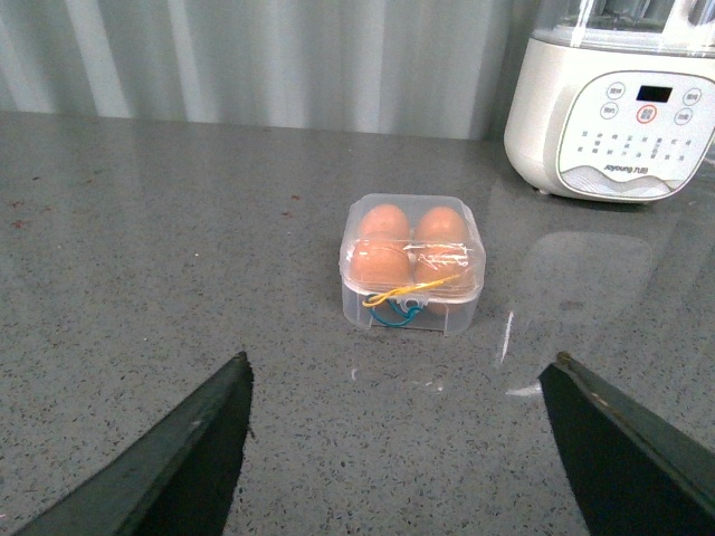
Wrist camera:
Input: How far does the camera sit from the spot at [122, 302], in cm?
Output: Approximately 33.5cm.
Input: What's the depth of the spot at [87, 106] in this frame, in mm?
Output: Close to 763mm.
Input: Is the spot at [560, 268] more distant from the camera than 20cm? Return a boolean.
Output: True
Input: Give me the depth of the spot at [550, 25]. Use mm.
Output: The depth is 521mm.
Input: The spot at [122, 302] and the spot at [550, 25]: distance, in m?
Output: Roughly 0.546m in a straight line.
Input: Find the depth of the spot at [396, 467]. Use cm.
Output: 22.7cm or so.
